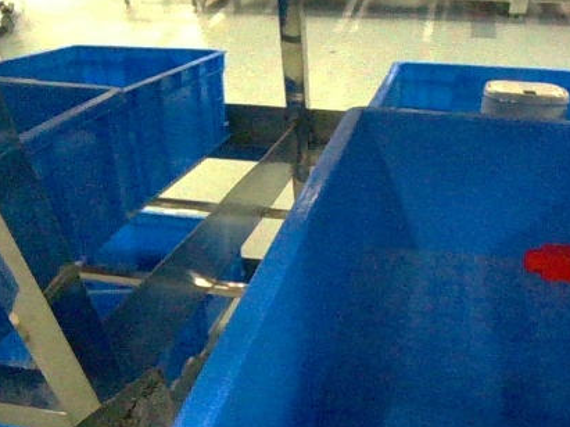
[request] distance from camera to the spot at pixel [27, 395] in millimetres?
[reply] 494
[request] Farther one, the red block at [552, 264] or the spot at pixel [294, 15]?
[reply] spot at pixel [294, 15]
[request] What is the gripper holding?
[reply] The gripper doesn't appear to be holding anything in view.
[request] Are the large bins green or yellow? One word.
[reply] Blue
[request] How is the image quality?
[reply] Grainy and somewhat soft
